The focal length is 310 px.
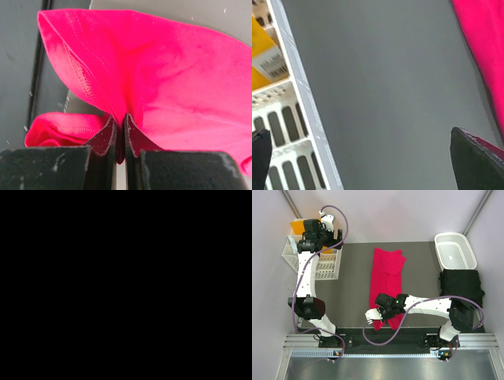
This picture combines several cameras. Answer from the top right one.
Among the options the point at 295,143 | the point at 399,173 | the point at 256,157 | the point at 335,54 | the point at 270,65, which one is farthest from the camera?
the point at 335,54

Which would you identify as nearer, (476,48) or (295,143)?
(295,143)

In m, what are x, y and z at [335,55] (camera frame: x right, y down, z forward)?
(-0.069, -0.062, 0.490)

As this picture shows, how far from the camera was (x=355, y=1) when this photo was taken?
0.51 meters

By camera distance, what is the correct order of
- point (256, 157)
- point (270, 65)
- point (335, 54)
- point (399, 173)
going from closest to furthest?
point (256, 157)
point (270, 65)
point (399, 173)
point (335, 54)

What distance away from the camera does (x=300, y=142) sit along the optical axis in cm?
38.1

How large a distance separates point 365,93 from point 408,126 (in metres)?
0.08

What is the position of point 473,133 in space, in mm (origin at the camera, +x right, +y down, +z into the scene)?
(140, 57, 464)

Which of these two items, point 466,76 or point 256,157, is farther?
point 466,76

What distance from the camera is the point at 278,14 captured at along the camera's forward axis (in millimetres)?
442

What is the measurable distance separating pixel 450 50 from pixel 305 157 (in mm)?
276

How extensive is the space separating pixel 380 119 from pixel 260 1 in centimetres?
26.6

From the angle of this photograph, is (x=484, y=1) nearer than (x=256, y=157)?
No

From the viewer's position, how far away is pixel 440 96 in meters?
0.47

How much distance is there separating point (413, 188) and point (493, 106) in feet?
0.55

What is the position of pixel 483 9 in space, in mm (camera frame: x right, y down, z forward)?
(161, -132, 487)

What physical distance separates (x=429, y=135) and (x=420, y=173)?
57 mm

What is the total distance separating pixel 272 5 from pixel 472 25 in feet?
0.98

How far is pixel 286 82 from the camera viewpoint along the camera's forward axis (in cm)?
39.8

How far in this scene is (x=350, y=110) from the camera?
1.555 ft

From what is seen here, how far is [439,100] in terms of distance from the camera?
1.554ft

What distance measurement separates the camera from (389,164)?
45.8 centimetres

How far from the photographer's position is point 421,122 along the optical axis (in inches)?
18.44
